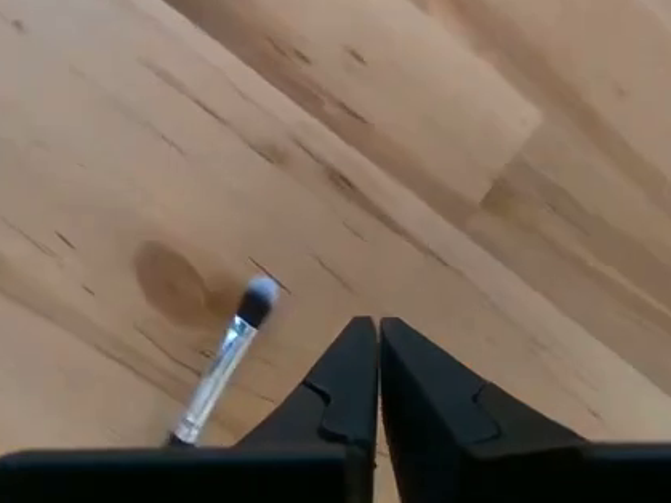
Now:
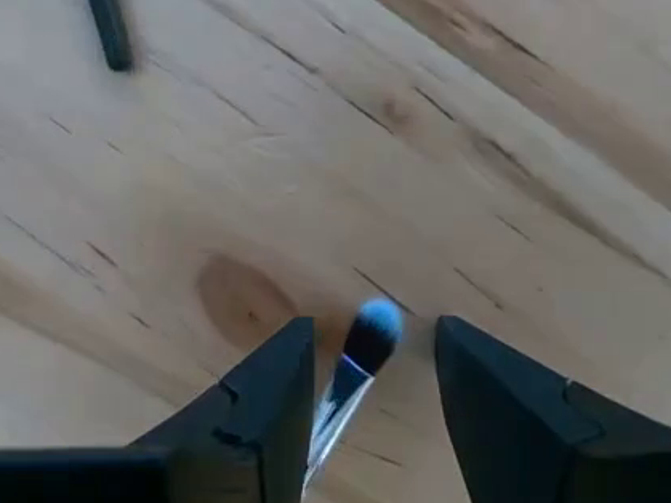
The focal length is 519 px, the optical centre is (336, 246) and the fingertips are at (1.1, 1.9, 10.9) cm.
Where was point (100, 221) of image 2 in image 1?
[66, 216]
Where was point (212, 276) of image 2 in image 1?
[145, 257]
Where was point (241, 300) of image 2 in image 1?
[164, 275]
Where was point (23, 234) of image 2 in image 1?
[5, 223]
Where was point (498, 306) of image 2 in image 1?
[345, 285]
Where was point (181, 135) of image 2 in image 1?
[132, 159]
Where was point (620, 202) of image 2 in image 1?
[422, 218]
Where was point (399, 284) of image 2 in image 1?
[276, 267]
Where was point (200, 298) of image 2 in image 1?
[136, 274]
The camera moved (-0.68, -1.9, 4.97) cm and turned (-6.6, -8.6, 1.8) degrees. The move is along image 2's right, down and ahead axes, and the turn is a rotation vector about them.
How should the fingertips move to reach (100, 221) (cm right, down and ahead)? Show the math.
Match in image 1: (66, 216)
Lens distortion: small
Without the rotation = (66, 216) rotated by (6.6, 8.6, -1.8) degrees = (154, 166)
Shift in y = 166 - 221 = -55 px
Pixels from centre = 166 - 246 = -80 px
Depth = (focal length × move down - pixels from centre × move ahead) / shift = (519 × (-1.9) - (-80) × 4.97) / (-55) = (-986.1 - (-397.6)) / (-55) = -588.5 / (-55) = 10.7 cm
Right of the camera = (x - centre x) × depth / focal length = (100 - 336) × 10.7 / 519 = -4.9 cm
Down from the camera = (y - centre y) × depth / focal length = (221 - 246) × 10.7 / 519 = -0.5 cm
From the fingertips = (right, down, depth) - fingertips = (-4.9, -0.5, 10.7) - (1.1, 1.9, 10.9) = (-6.0, -2.4, -0.2) cm
Between the fingers? no
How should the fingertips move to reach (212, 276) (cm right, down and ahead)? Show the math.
Match in image 1: (145, 257)
Lens distortion: small
Without the rotation = (145, 257) rotated by (6.6, 8.6, -1.8) degrees = (228, 202)
Shift in y = 202 - 276 = -74 px
Pixels from centre = 202 - 246 = -44 px
Depth = (focal length × move down - pixels from centre × move ahead) / shift = (519 × (-1.9) - (-44) × 4.97) / (-74) = (-986.1 - (-218.68)) / (-74) = -767.42 / (-74) = 10.4 cm
Right of the camera = (x - centre x) × depth / focal length = (212 - 336) × 10.4 / 519 = -2.5 cm
Down from the camera = (y - centre y) × depth / focal length = (276 - 246) × 10.4 / 519 = 0.6 cm
From the fingertips = (right, down, depth) - fingertips = (-2.5, 0.6, 10.4) - (1.1, 1.9, 10.9) = (-3.6, -1.3, -0.5) cm
Between the fingers? maybe
